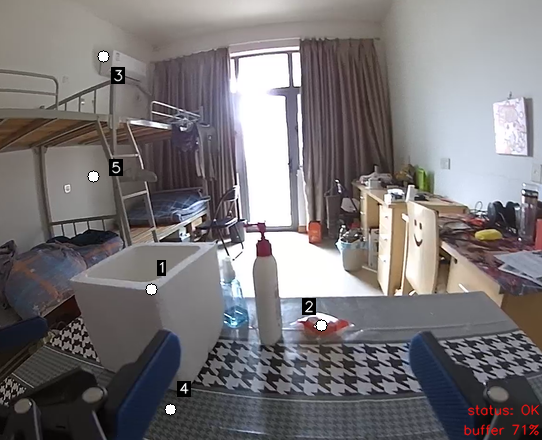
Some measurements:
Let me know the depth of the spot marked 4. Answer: ~30.1 centimeters
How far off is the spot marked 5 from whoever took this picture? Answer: ~286.8 centimeters
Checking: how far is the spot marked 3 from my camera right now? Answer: ~271.8 centimeters
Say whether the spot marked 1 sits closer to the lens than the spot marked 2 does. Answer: Yes
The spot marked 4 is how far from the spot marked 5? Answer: ~329.7 centimeters
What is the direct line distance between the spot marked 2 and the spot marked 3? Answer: ~385.0 centimeters
